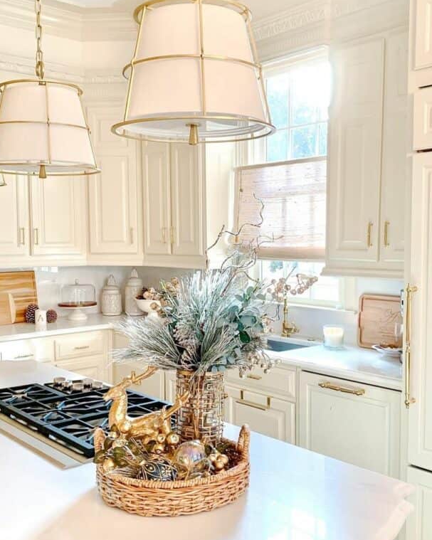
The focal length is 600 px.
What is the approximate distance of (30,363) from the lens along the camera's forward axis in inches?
114

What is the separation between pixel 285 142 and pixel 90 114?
143 centimetres

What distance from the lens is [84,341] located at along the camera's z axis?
4.02 meters

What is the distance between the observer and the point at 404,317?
2.42 metres

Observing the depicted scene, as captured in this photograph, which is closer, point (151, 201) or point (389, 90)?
point (389, 90)

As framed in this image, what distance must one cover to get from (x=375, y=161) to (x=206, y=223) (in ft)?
4.10

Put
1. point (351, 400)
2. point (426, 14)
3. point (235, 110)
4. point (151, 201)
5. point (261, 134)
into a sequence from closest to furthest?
1. point (235, 110)
2. point (261, 134)
3. point (426, 14)
4. point (351, 400)
5. point (151, 201)

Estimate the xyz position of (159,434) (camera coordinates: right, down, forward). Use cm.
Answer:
(-13, 38, 139)

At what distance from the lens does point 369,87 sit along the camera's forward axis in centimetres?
295

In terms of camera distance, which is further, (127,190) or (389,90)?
(127,190)

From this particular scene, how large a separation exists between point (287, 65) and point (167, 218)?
4.13 ft

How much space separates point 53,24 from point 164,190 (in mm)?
1333

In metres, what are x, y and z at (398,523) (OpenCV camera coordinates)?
(0.39, 0.54, 1.28)

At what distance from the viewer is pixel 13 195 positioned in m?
3.89

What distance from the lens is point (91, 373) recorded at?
4.07 metres

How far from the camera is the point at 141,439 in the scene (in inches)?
54.5

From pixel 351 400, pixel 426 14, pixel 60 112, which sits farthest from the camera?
pixel 351 400

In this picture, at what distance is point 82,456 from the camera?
1.66 meters

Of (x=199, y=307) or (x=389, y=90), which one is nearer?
(x=199, y=307)

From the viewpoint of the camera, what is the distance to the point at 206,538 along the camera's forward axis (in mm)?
1194

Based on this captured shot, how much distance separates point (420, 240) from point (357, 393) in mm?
751

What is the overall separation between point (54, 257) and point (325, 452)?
2.27 meters

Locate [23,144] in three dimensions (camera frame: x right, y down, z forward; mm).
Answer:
(-532, -347, 1669)
